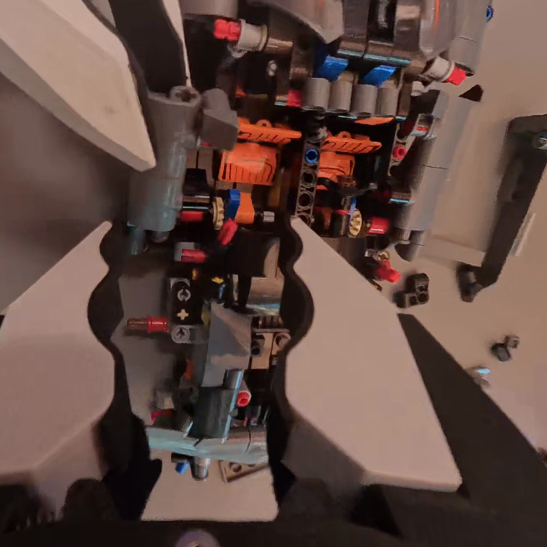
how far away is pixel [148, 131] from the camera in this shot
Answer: 0.100 meters
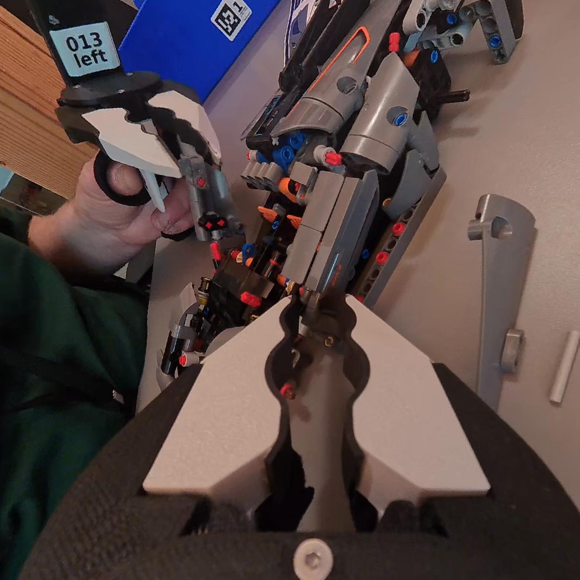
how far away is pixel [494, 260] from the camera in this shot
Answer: 0.113 meters
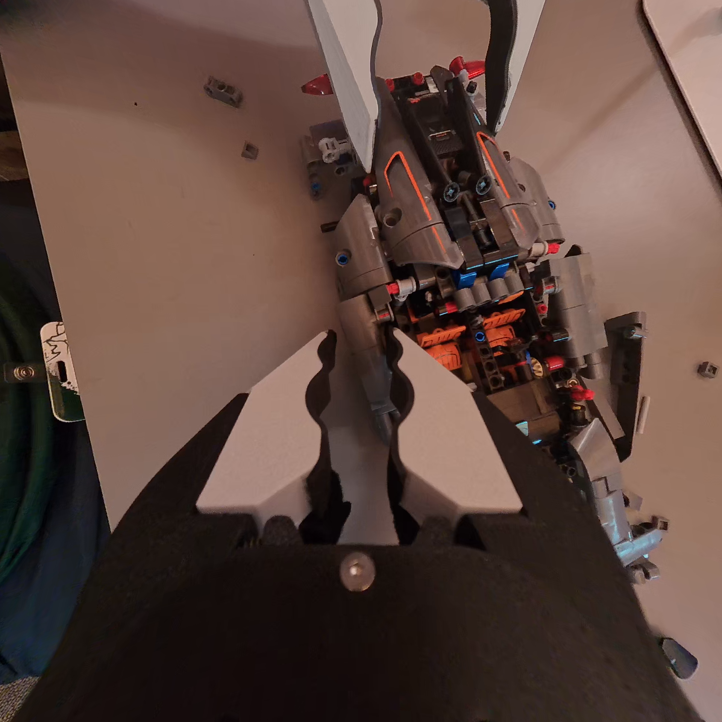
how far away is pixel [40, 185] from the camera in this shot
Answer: 0.187 meters
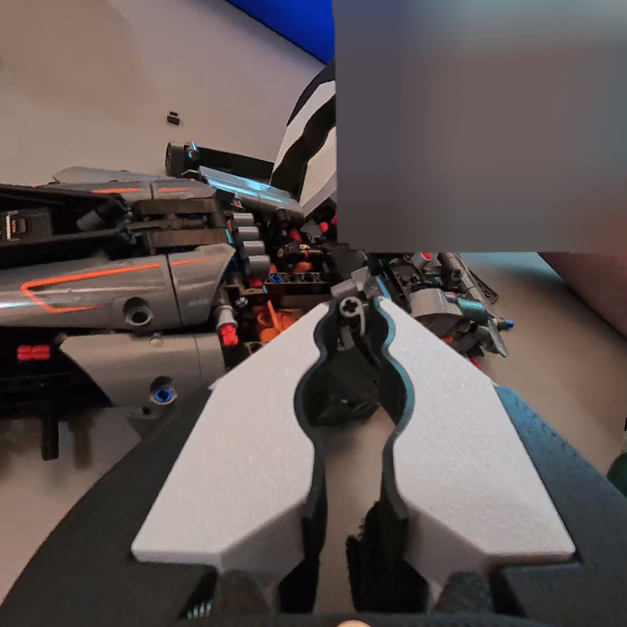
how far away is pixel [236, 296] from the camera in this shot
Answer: 0.168 meters
